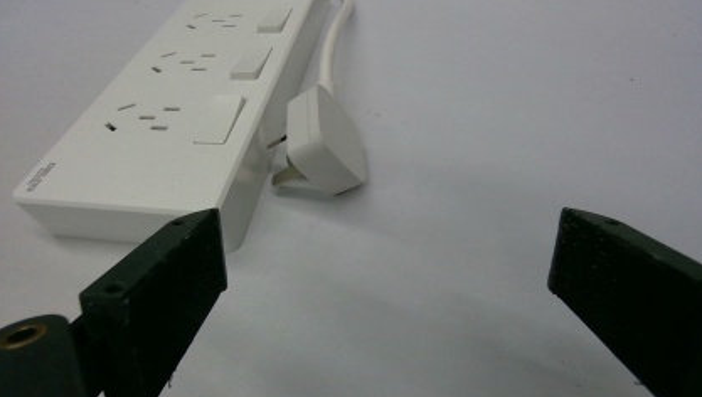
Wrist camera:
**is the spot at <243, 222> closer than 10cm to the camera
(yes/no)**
No.

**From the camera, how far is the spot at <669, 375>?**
It's roughly 6.5cm from the lens.

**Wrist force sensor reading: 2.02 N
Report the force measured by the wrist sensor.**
2.02 N

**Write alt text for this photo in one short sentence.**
A white power strip and its plug lie on a pale surface between two dark gripper fingers.

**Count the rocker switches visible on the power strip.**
Three switches

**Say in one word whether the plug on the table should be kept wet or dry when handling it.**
Dry

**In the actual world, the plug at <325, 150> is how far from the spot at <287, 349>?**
Roughly 6.9cm in a straight line.

